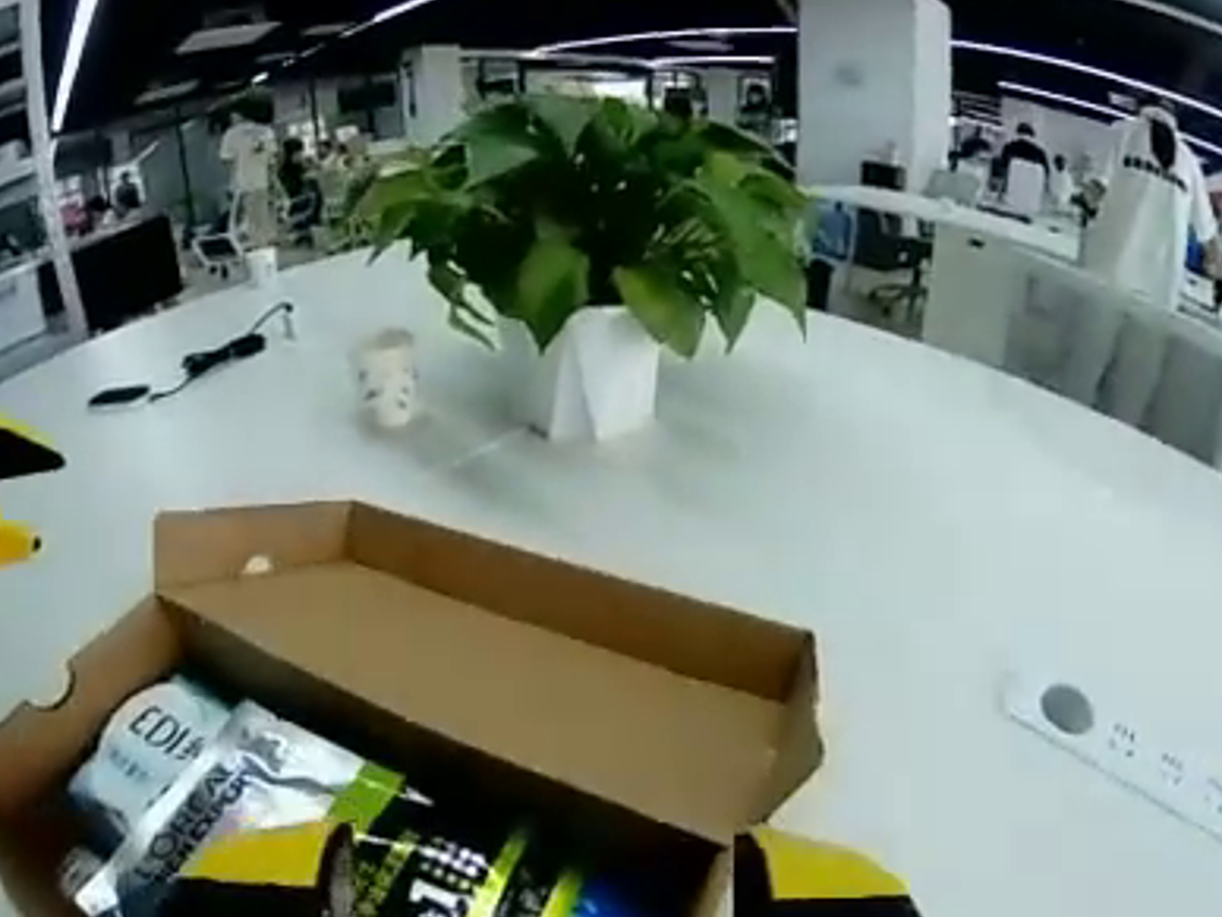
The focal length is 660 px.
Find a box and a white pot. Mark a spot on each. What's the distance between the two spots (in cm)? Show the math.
Box: at (644, 720), depth ≈ 26.8 cm
White pot: at (587, 389), depth ≈ 55.3 cm
Offset in the image plane ≈ 19.7 cm
Depth offset = 55.3 - 26.8 = 28.5 cm
Straight-line distance = sqrt(offset in the image plane^2 + depth offset^2) = sqrt(19.7^2 + 28.5^2) = 34.6 cm
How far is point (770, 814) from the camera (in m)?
0.176
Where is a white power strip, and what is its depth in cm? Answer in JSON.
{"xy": [1062, 704], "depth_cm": 29.6}
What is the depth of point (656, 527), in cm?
47.2
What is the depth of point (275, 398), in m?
0.729
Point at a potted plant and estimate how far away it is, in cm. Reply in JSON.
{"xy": [593, 231], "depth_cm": 46.0}
